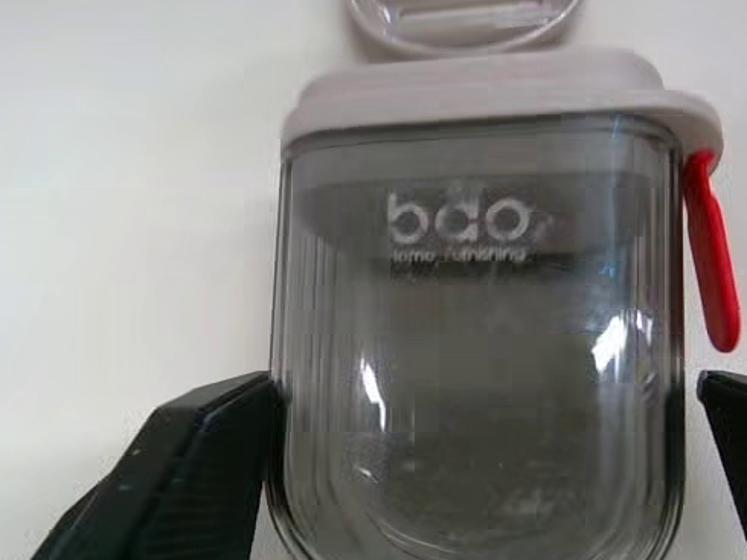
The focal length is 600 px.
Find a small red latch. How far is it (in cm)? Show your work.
Pixel: (708, 229)
Endpoints: (694, 154), (728, 351)
Size in pixels = sqrt((728 - 694)^2 + (351 - 154)^2) = 200 px
Real size ≈ 3.3 cm
Distance from the camera = focal length * real size / size in pixels = 600 * 3.3 / 200 = 9.9 cm
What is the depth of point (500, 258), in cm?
9.2
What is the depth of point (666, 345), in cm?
9.1
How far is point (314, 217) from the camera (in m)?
0.097
